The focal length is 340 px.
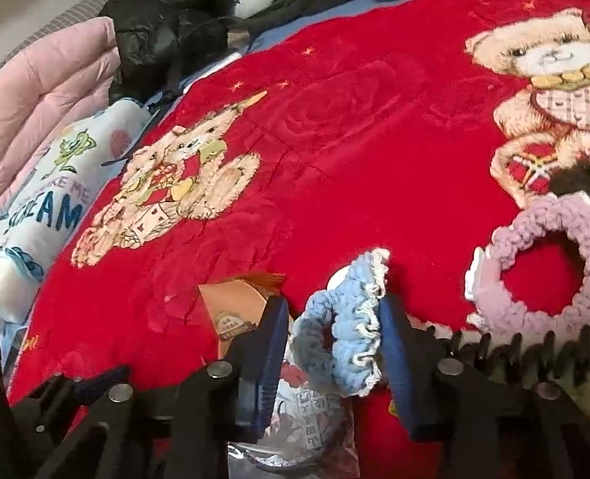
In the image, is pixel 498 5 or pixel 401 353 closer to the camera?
pixel 401 353

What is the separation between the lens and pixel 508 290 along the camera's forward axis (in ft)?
0.388

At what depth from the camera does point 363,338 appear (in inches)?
4.42

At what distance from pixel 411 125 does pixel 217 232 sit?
0.563ft

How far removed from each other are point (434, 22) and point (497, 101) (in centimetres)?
21.9

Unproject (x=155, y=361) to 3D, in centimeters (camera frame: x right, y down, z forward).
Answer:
(-9.8, 8.6, 20.9)

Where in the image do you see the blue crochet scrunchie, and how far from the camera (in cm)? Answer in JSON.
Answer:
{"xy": [353, 340], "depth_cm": 11.5}

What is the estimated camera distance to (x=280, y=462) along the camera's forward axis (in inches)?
4.77

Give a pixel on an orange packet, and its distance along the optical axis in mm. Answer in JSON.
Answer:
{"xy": [233, 307], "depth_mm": 153}

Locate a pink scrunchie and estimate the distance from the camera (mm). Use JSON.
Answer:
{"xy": [554, 263], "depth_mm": 110}

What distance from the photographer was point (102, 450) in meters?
0.055

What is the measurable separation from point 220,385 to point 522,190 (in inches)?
6.27

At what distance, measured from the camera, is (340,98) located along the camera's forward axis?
1.009 ft

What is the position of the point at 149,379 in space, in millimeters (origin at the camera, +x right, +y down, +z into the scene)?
(-101, 96, 201)

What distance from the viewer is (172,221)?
12.62 inches

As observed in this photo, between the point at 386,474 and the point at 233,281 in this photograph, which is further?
the point at 233,281

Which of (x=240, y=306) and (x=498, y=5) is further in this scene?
(x=498, y=5)

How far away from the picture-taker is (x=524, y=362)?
0.078 meters

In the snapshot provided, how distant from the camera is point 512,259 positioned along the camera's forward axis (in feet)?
0.387

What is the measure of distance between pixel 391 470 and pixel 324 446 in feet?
0.097
